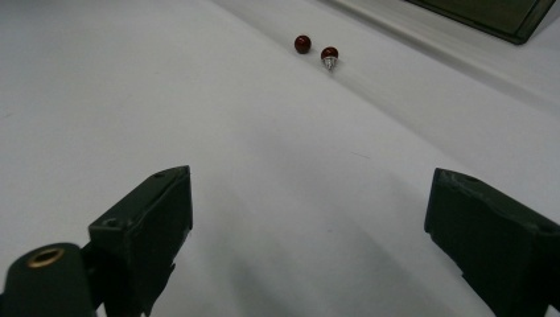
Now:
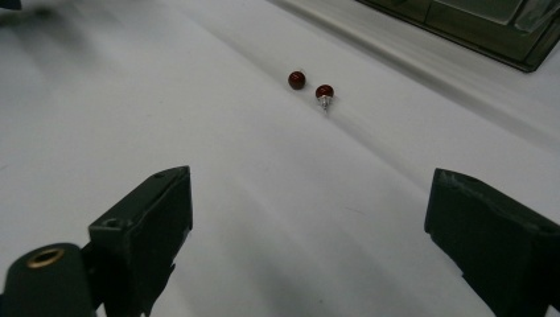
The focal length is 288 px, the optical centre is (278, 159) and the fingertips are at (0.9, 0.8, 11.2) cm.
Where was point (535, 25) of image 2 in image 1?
[524, 2]
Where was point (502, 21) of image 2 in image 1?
out of view
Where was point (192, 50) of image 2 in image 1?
[197, 18]
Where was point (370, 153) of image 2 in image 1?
[374, 109]
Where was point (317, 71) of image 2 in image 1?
[321, 38]
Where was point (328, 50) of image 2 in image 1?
[331, 21]
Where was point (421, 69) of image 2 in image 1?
[420, 39]
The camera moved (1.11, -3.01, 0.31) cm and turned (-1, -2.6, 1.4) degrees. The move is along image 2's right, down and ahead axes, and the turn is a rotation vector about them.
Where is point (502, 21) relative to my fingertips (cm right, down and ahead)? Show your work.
Match in image 1: out of view, so can't triangulate
Depth ~ 18.0 cm
Right of the camera ~ 14.2 cm
Down from the camera ~ -8.7 cm
From the fingertips = (right, down, depth) - fingertips = (14.2, -8.7, 18.0) - (0.9, 0.8, 11.2) = (13.3, -9.5, 6.8) cm
Between the fingers? no
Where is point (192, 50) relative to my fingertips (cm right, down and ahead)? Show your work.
Match in image 1: (197, 18)
Lens distortion: small
Corrected for the turn = (197, 18) rotated by (1, 2.6, -1.4) degrees = (207, 15)
Parallax in y = 15 - 50 = -35 px
Pixels from centre = 15 - 159 = -144 px
Depth = (focal length * move down - pixels from centre * move ahead) / parallax = (288 * (-3.01) - (-144) * 0.31) / (-35) = (-866.88 - (-44.64)) / (-35) = -822.24 / (-35) = 23.5 cm
Right of the camera = (x - centre x) * depth / focal length = (192 - 278) * 23.5 / 288 = -7.0 cm
Down from the camera = (y - centre y) * depth / focal length = (50 - 159) * 23.5 / 288 = -8.9 cm
From the fingertips = (right, down, depth) - fingertips = (-7.0, -8.9, 23.5) - (0.9, 0.8, 11.2) = (-7.9, -9.7, 12.3) cm
Between the fingers? no
